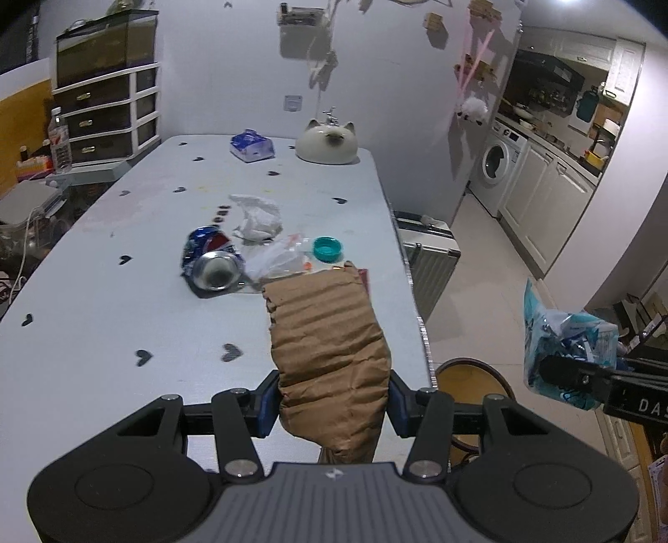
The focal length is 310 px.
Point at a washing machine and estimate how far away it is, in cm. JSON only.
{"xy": [501, 167], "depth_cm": 229.0}
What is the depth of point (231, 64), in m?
0.726
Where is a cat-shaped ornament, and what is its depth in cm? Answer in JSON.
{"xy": [328, 144], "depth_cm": 75.9}
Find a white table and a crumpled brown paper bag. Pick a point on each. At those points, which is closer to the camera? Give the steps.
White table: pixel (105, 318), depth ≈ 36.0 cm
Crumpled brown paper bag: pixel (328, 355), depth ≈ 12.4 cm
Compare the depths: 12.4 < 36.0
Answer: crumpled brown paper bag
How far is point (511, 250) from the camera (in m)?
2.184
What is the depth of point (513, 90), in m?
2.222
